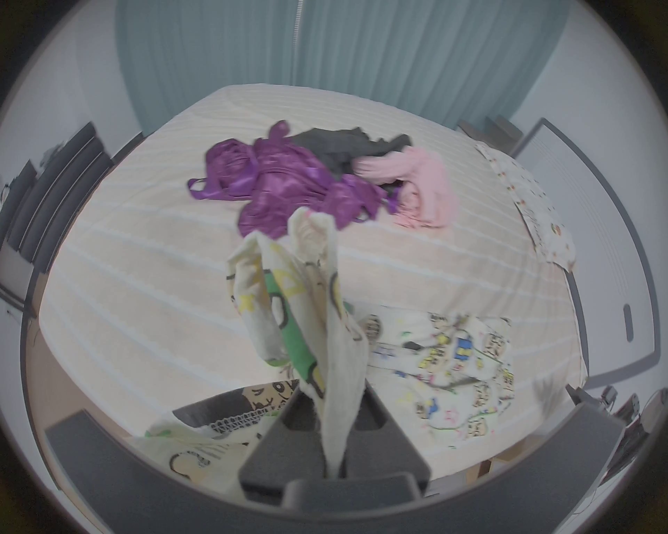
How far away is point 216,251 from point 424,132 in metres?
0.932

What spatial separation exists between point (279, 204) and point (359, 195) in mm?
139

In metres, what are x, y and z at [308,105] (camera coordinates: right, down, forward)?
(-0.101, -0.658, 0.580)

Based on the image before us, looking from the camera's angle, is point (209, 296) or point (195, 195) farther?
point (195, 195)

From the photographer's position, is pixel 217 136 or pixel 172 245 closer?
pixel 172 245

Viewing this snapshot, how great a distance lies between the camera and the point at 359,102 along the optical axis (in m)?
0.711

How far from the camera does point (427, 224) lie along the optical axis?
343 millimetres

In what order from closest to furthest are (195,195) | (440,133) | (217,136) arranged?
(195,195) → (217,136) → (440,133)

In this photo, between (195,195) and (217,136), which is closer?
(195,195)

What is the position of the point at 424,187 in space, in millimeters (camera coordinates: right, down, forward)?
(163, -142, 286)

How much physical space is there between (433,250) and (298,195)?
278 mm

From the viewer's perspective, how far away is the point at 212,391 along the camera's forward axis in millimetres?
178

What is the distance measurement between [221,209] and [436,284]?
42.6 centimetres

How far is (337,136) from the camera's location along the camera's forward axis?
0.940 feet

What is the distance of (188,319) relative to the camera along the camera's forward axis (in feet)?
0.700

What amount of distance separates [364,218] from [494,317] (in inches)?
13.63

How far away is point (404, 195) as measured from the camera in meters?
0.320

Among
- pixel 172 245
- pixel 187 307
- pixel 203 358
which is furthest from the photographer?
pixel 172 245

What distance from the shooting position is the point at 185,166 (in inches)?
13.47

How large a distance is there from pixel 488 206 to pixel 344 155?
0.532 m

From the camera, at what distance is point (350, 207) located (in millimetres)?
292

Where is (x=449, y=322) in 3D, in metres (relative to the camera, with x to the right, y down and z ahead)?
(0.200, 0.096, 0.270)

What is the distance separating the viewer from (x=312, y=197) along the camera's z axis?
11.22 inches
